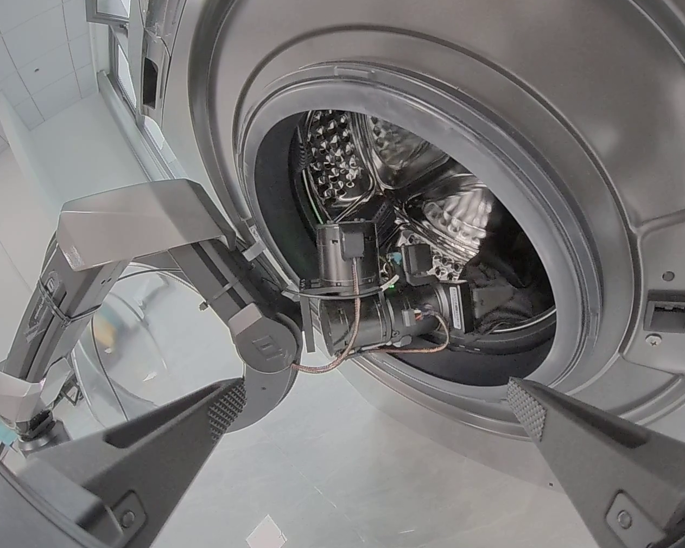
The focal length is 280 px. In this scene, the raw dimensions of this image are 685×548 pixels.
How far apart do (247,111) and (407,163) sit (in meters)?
0.371

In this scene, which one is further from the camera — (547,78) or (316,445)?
(316,445)

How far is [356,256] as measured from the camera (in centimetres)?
22.9

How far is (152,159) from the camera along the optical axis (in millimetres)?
3162

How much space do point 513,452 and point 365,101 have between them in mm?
407

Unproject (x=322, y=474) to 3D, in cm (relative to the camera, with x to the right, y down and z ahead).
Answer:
(-5.3, 46.3, 58.4)

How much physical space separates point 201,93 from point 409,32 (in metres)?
0.201

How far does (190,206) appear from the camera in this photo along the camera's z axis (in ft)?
0.712

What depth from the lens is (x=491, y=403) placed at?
9.85 inches

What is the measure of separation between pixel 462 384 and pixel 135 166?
431.0 cm

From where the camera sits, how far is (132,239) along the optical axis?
195mm

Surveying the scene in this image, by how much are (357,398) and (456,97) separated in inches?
28.96

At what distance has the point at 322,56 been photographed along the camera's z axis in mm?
112

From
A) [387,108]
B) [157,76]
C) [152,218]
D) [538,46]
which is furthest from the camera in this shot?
[157,76]

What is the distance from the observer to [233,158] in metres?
0.253

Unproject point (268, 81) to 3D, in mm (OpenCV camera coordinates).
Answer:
(-48, -117, 147)

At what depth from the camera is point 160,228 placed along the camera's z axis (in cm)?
20.2

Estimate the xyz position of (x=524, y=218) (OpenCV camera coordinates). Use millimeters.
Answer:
(75, -21, 100)

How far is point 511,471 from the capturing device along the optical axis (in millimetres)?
360

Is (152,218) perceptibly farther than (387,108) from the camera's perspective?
Yes

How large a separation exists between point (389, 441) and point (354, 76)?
66.0 cm

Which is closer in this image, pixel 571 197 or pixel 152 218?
pixel 571 197

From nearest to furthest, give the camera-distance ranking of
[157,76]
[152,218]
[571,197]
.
[571,197] < [152,218] < [157,76]
